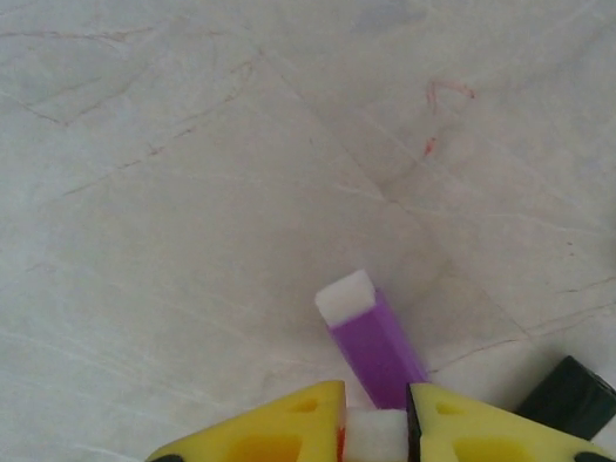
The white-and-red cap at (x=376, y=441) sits 2.9 inches from the camera.
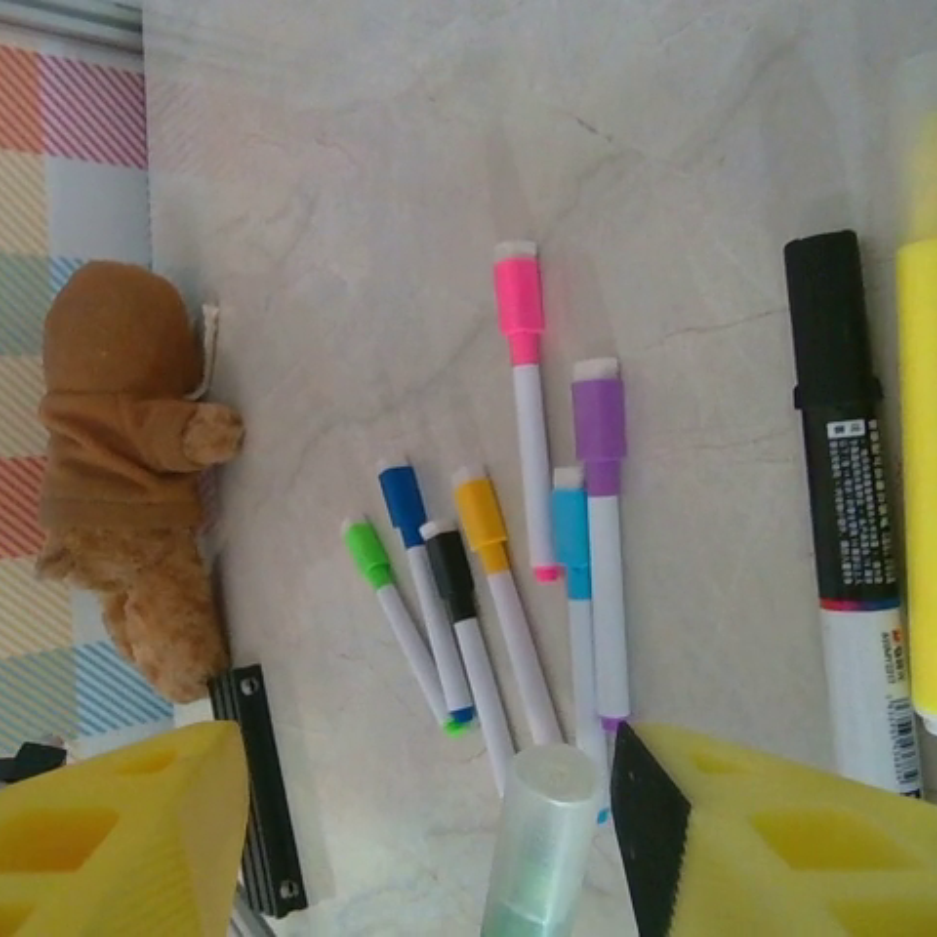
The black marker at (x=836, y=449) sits 6.4 inches from the camera.
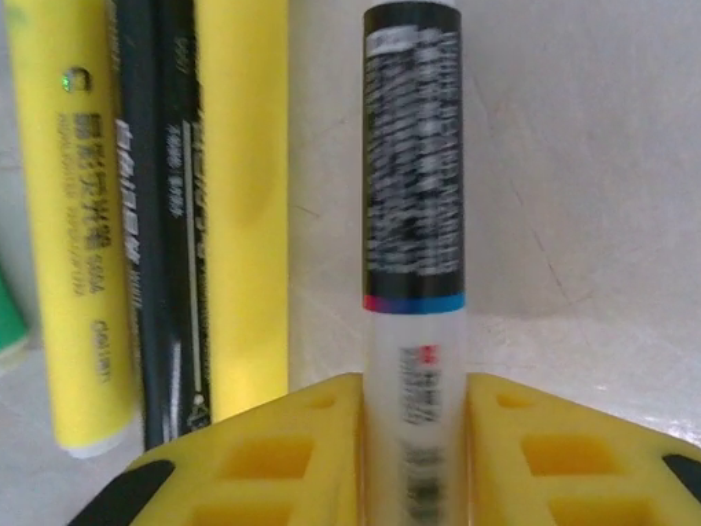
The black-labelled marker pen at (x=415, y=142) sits 2.9 inches from the camera.
